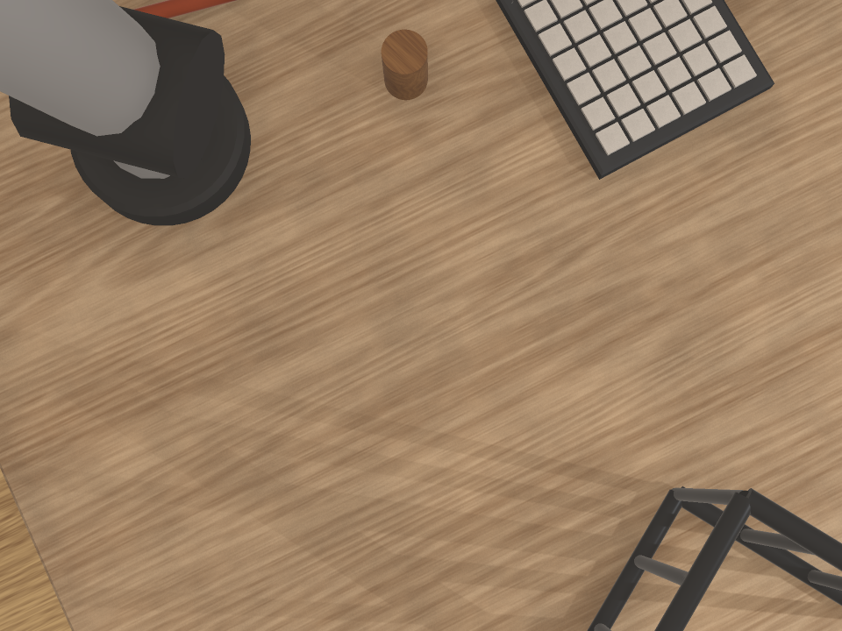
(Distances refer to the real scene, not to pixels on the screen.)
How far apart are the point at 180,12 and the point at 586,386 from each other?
0.364 meters

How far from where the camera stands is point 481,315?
760 mm

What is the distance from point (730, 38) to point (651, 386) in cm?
23.4

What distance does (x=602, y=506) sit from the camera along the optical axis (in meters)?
0.742

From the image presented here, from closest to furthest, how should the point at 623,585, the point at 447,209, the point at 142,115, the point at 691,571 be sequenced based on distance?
the point at 691,571, the point at 142,115, the point at 623,585, the point at 447,209

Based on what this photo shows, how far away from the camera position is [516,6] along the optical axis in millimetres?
774

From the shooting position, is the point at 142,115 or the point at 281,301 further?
the point at 281,301

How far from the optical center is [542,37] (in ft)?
2.519

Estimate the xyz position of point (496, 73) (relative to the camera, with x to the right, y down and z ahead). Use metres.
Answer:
(0.051, -0.161, 0.782)

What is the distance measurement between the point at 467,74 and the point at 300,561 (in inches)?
13.21

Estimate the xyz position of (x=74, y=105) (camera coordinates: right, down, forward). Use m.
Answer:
(-0.163, -0.099, 0.551)

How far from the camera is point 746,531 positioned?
71.5 cm

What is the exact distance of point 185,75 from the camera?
61.8 centimetres

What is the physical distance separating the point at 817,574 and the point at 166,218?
45.7 cm

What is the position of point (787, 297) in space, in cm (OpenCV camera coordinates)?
(23.7, -1.2, 76.0)

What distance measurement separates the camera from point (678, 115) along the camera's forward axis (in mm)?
760

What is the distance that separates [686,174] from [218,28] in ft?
1.070

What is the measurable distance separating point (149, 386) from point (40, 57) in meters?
0.316

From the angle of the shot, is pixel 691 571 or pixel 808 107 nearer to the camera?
pixel 691 571

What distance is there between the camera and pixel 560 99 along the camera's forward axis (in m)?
0.766

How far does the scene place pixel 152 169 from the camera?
2.138ft

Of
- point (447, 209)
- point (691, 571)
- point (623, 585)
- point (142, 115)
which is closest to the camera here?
point (691, 571)

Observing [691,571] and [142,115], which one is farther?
[142,115]
